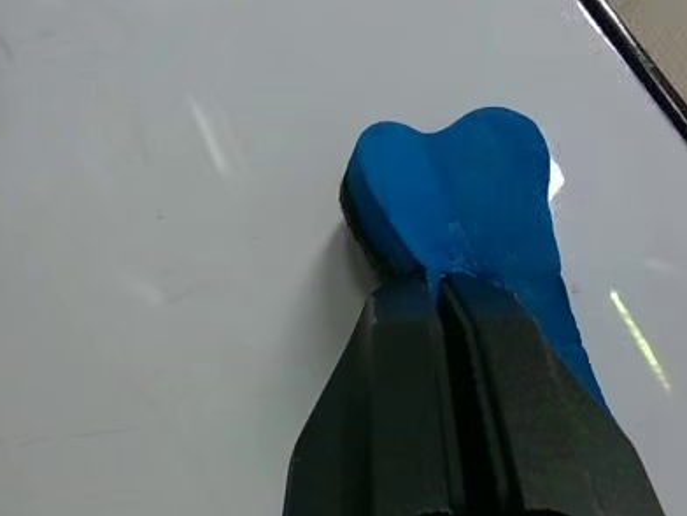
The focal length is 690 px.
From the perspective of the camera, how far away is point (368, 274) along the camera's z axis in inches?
4.64

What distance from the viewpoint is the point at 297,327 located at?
0.378 ft

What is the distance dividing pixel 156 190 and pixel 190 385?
0.123 ft

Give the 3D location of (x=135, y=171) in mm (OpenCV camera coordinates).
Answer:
(-39, -17, 131)

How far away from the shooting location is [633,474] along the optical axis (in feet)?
0.211

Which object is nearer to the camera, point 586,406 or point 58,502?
point 586,406

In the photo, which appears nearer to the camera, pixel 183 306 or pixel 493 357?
pixel 493 357

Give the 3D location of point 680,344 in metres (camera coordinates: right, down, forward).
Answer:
(0.052, 0.013, 0.106)

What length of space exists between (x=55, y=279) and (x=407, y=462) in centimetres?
8.8

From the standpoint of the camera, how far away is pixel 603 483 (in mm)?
62

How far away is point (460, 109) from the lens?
126 millimetres

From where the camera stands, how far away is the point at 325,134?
0.418ft

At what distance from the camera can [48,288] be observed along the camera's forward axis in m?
0.127

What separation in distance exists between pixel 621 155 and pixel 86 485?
10.4 centimetres

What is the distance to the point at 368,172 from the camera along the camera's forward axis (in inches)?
4.19

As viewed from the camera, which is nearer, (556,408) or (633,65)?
(556,408)

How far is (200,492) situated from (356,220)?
48mm

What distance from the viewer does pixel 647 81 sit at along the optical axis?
0.397 feet

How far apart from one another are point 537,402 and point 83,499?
0.253 feet

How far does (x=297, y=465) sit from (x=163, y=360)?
54 millimetres

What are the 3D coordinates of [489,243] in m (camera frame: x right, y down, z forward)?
(0.022, -0.002, 0.106)
